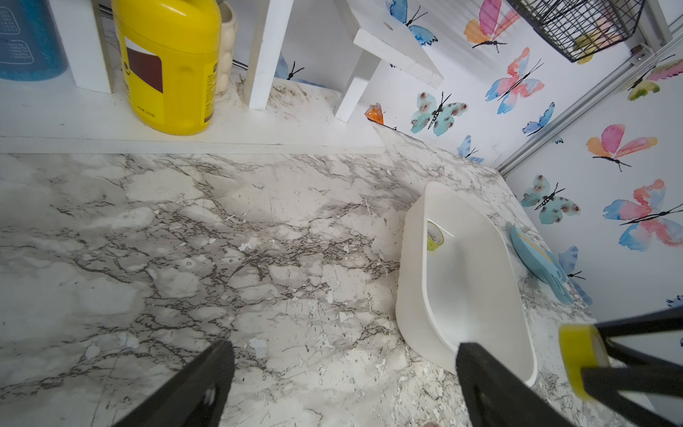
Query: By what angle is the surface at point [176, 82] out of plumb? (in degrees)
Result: 2
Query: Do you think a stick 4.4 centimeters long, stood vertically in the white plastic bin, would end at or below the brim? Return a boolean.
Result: True
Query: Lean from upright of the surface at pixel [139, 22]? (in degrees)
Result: 3
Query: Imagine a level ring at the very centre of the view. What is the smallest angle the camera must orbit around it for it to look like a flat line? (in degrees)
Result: 44
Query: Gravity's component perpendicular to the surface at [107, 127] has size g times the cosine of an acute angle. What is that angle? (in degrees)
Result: 2
